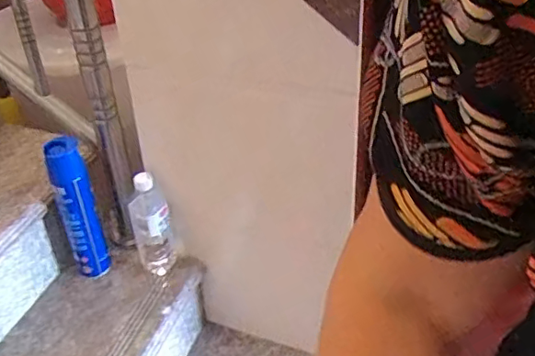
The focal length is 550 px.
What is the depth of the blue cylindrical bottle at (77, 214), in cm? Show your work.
Edges: (57, 136), (97, 277)
True size ≈ 26.5 cm
Size in pixels = √((97 − 57)² + (277 − 136)²) = 147 px
Depth = focal length × true size ÷ size in pixels = 550 × 26.5 ÷ 147 = 99.1 cm
